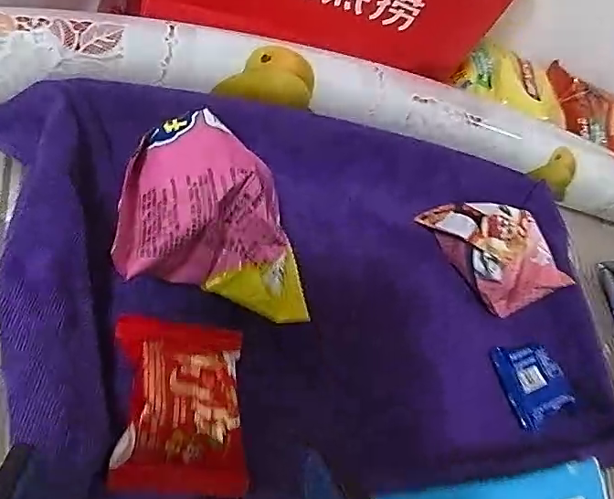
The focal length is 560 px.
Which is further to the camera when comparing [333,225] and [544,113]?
[544,113]

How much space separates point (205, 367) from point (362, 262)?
129 millimetres

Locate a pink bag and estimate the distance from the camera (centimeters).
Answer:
[201,227], 21.1 centimeters

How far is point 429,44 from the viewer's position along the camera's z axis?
35.7 centimetres

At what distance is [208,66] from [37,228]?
126 millimetres

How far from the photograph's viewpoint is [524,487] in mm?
211

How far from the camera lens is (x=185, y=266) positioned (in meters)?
0.229

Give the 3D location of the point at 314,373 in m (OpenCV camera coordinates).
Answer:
(0.004, 0.058, 0.261)

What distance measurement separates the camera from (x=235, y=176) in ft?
0.726

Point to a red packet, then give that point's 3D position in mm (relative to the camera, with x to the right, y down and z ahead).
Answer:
[183,405], at (-45, 57, 197)

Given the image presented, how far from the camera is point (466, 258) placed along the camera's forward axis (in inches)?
12.91

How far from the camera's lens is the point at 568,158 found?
0.409m

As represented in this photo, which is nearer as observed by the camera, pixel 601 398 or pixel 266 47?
pixel 266 47

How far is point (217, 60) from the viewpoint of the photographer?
27.3cm

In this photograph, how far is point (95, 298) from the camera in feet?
0.721

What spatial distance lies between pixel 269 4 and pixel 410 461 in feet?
0.859

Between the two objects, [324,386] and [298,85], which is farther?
[298,85]

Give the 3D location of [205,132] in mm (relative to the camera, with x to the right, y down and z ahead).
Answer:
(-41, -49, 228)

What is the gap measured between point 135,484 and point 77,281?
0.261ft

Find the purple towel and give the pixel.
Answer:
(379, 245)
